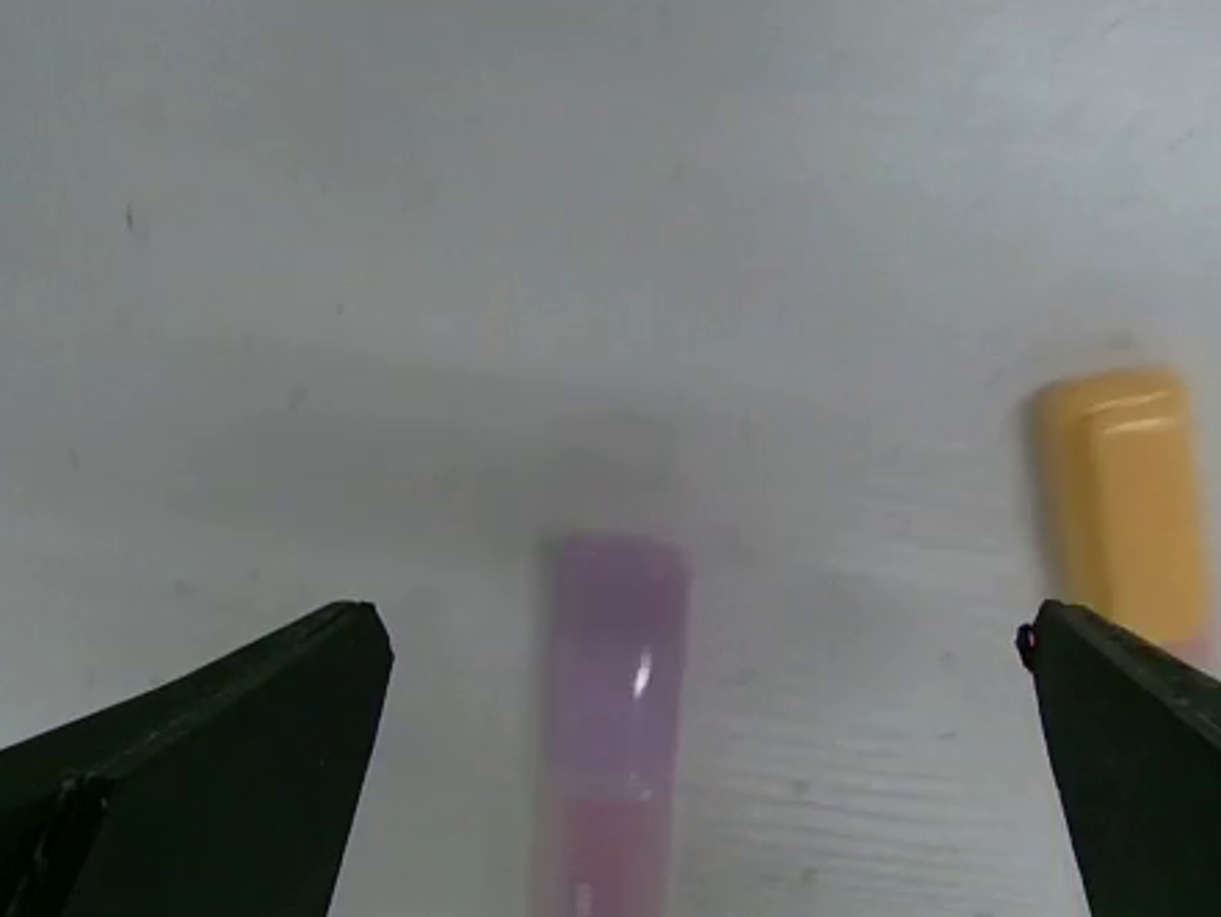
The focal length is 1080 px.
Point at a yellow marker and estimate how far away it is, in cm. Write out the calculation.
Position in the image: (1117, 429)
Edges: (1049, 526), (1200, 510)
Apparent size = √((1200 − 1049)² + (526 − 510)²) = 152 px
Actual size ≈ 2.5 cm
Depth = focal length × actual size / apparent size = 1080 × 2.5 / 152 = 17.8 cm
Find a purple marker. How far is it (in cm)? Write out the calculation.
Position in the image: (620, 586)
Edges: (545, 828), (669, 834)
Apparent size = √((669 − 545)² + (834 − 828)²) = 124 px
Actual size ≈ 2.3 cm
Depth = focal length × actual size / apparent size = 1080 × 2.3 / 124 = 20.0 cm
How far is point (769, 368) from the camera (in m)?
0.185
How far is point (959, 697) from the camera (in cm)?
19.5
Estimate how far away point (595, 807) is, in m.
0.197
